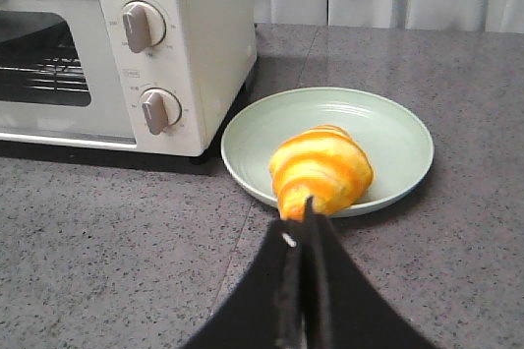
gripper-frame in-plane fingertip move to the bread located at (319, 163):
16 mm to the right and 84 mm down
